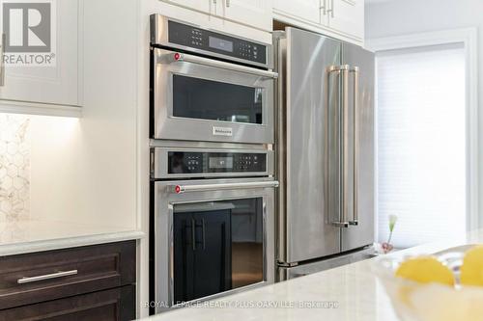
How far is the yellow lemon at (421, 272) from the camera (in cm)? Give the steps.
Opposite edges: (395, 272), (454, 277)
True size ≈ 5.6 cm
Size in pixels = √((454 - 395)² + (277 - 272)²) = 59 px
Focal length ≈ 580 px
Distance from the camera = focal length × true size / size in pixels = 580 × 5.6 / 59 = 55.1 cm
